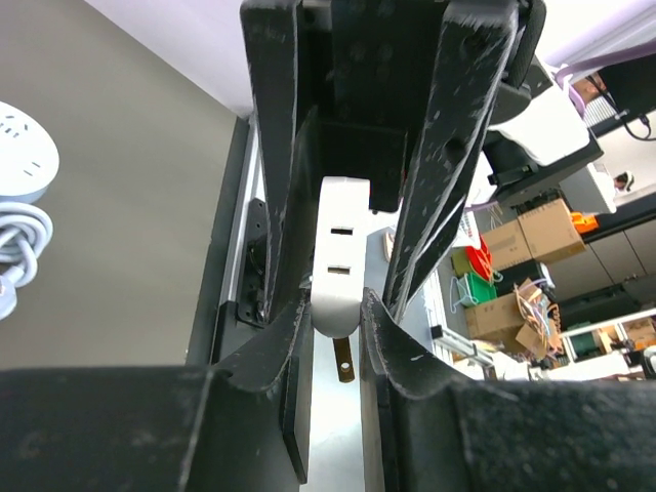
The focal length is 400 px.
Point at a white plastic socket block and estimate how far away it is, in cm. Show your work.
Location: (342, 220)
Edge pixels: (333, 337), (347, 178)
Span in pixels = √((347 - 333)² + (337 - 178)²) = 160 px
Actual span ≈ 5.4 cm
Depth = focal length · actual span / span in pixels = 400 · 5.4 / 160 = 13.5 cm
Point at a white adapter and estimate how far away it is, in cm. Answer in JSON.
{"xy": [28, 151], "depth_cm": 36.1}
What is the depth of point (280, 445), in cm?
6.2
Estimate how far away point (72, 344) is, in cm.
35.4
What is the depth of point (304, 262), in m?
0.168
